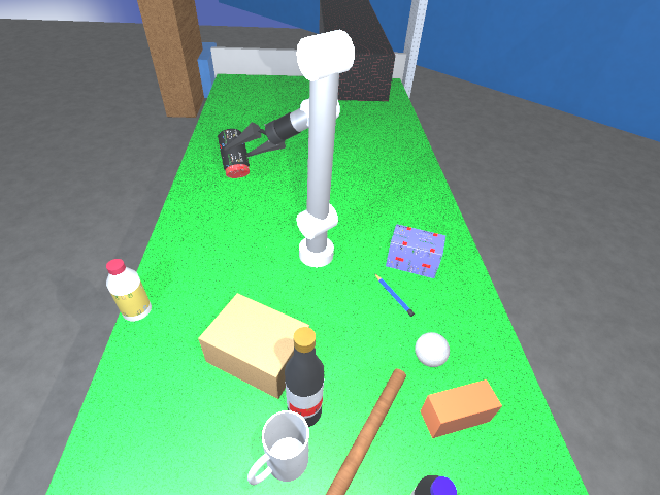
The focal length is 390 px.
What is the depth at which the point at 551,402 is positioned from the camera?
4.544ft

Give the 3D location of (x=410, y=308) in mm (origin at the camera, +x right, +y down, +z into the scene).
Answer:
(177, 134, 859)

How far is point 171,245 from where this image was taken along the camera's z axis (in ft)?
3.169

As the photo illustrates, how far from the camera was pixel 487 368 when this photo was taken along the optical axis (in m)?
0.763

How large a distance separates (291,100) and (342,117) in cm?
24.1

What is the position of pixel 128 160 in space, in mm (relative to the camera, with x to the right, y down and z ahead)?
(-1207, -522, 2361)

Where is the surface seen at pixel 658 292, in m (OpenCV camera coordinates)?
(1.485, 0.203, 1.782)

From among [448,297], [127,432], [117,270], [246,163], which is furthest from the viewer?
[246,163]

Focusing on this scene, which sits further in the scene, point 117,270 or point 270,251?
point 270,251

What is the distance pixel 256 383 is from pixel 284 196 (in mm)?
578

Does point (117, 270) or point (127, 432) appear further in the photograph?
point (117, 270)

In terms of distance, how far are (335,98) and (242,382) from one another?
0.531 metres

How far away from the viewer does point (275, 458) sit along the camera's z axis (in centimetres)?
54.1

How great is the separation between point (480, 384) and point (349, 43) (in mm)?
600

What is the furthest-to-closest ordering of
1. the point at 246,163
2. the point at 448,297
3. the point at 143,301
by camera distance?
the point at 246,163
the point at 448,297
the point at 143,301

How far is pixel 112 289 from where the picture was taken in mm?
738

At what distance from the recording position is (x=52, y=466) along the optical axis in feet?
3.850

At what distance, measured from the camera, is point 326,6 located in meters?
1.948

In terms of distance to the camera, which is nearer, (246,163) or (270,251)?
(270,251)

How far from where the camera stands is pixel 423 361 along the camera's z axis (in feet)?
2.410

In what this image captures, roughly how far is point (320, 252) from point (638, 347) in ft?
4.789

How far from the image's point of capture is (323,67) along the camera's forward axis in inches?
23.75

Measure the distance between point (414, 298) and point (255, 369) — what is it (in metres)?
0.392
